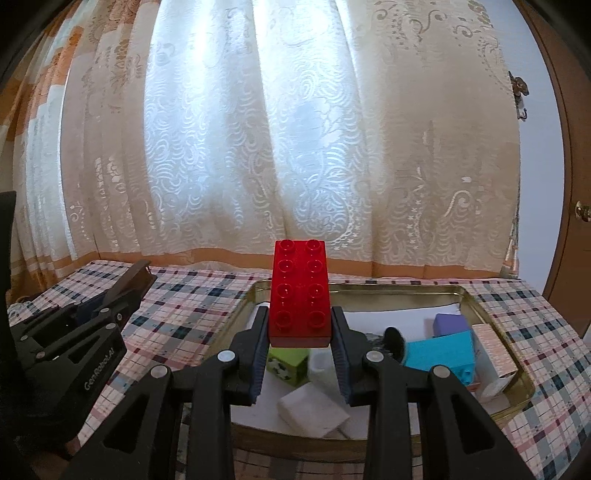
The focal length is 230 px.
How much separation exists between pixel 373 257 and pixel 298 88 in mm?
313

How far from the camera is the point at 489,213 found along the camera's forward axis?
0.982 feet

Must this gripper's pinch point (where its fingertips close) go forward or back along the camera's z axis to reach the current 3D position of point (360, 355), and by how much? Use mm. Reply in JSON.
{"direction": "back", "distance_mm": 49}

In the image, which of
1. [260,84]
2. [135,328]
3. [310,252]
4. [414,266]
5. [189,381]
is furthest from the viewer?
[414,266]

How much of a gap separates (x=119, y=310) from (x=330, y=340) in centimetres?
14.4

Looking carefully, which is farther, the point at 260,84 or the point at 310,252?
the point at 260,84

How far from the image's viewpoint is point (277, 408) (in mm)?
151

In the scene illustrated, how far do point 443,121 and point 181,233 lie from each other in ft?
1.735

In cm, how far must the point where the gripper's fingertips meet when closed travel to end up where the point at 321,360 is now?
5.8

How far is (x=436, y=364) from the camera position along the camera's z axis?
5.67 inches

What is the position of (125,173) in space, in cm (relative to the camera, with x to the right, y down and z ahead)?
(-38.0, -17.8, 36.6)

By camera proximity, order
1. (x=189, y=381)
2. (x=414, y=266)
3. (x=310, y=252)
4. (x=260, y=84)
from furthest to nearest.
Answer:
(x=414, y=266)
(x=260, y=84)
(x=310, y=252)
(x=189, y=381)

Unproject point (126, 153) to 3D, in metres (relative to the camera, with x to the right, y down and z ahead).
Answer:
(-0.368, -0.217, 0.346)

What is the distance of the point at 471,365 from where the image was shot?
123 mm

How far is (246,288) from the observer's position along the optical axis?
373mm

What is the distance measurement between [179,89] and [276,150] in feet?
0.856

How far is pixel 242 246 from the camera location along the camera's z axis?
1.361 feet

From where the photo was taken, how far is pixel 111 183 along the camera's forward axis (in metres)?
0.394

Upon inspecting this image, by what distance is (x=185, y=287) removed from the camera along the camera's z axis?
372 mm

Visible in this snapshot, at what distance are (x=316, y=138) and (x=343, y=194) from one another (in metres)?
0.097

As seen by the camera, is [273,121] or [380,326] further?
[273,121]

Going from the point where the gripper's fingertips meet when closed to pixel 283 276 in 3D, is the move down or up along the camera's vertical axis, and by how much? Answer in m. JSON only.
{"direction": "up", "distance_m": 0.024}

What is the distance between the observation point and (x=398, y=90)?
0.855ft

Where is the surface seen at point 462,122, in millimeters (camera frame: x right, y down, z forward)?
(264, -213, 246)

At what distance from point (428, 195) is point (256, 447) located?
39.1 centimetres

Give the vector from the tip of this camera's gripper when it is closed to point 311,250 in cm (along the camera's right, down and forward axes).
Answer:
(0.6, -3.9, 0.4)
